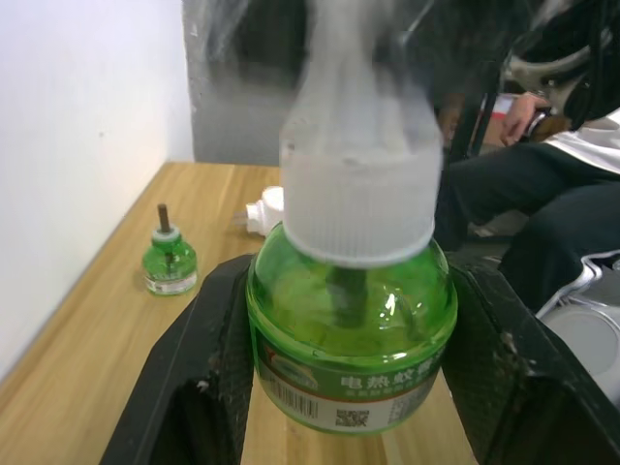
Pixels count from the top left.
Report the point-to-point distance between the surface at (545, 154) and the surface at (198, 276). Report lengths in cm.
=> They're about 94.8 centimeters apart.
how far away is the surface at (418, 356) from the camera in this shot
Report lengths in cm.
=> Its depth is about 6.5 centimeters.
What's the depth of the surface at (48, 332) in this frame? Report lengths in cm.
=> Somewhere near 29.3 centimeters.
